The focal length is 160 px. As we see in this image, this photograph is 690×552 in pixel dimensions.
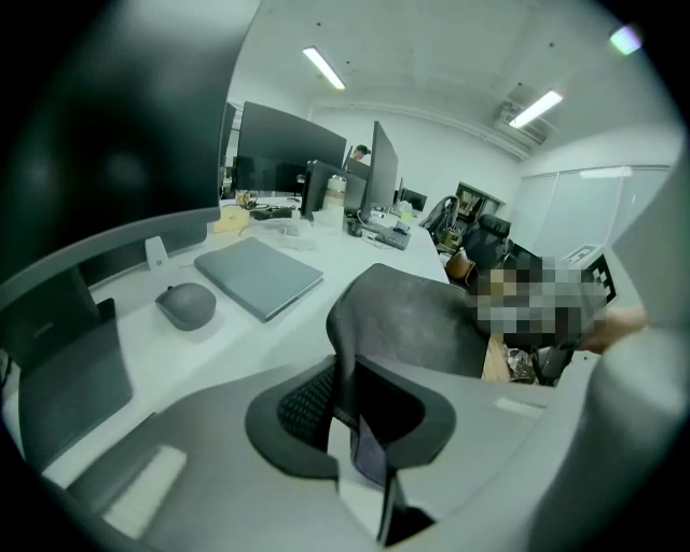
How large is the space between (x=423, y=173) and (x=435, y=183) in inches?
13.34

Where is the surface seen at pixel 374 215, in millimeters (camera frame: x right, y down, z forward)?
(248, -492, 1269)

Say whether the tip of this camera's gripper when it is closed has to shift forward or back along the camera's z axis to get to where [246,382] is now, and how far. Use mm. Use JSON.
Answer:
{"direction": "back", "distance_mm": 46}

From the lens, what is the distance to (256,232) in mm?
449

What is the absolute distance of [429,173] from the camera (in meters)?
2.853

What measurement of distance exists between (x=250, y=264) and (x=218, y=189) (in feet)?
0.520

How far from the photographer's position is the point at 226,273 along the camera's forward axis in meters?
0.239

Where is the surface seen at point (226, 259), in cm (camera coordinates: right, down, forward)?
(-22.6, -3.0, 27.2)

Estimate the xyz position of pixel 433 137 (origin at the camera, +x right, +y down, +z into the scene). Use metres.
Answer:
(1.871, -2.882, 2.521)

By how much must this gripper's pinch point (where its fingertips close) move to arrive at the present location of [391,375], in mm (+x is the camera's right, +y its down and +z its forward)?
(16, -2, -37)

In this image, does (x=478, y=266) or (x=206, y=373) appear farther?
(x=478, y=266)

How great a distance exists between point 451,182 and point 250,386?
407.7 cm

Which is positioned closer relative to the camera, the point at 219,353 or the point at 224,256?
the point at 219,353

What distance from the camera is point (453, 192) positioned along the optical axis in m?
2.833

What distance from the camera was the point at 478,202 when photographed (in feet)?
9.555

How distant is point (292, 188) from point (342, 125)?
3.825m

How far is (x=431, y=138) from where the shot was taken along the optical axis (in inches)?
100.21

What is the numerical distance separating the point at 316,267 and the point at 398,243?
42.1cm

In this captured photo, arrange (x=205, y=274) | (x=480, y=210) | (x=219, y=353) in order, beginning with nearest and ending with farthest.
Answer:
1. (x=219, y=353)
2. (x=205, y=274)
3. (x=480, y=210)

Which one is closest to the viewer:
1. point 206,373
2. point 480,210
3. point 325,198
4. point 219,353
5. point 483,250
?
point 206,373

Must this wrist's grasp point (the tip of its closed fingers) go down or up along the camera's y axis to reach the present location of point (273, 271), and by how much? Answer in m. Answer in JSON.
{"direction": "up", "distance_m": 0.060}

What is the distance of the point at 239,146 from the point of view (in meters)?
0.460

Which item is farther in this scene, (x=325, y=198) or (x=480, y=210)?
(x=480, y=210)

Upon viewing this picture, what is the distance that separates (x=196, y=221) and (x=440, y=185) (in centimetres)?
395.9

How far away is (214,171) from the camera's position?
129 millimetres

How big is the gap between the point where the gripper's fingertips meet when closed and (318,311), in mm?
139

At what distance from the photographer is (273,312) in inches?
8.08
